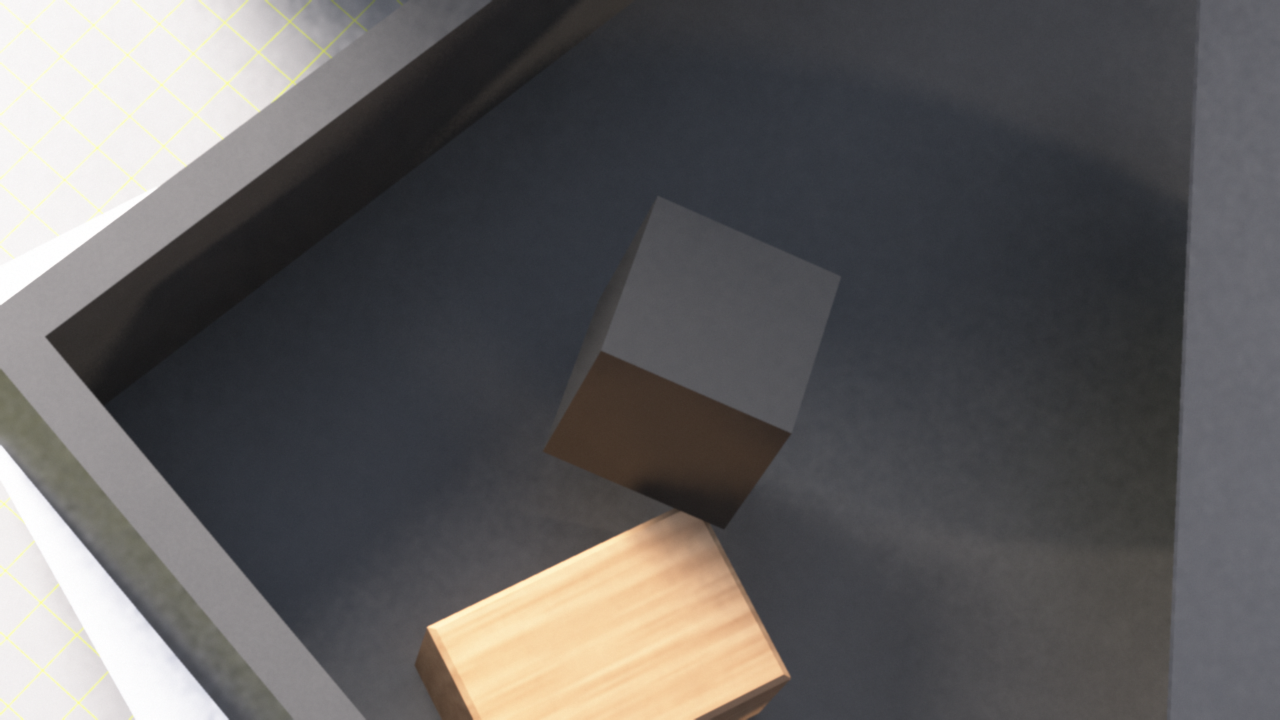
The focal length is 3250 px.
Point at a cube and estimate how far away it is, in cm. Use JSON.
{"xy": [693, 364], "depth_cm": 59.5}
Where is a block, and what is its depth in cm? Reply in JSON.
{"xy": [611, 638], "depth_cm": 61.6}
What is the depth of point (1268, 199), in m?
0.595
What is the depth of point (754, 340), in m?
0.602
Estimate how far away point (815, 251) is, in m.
0.687
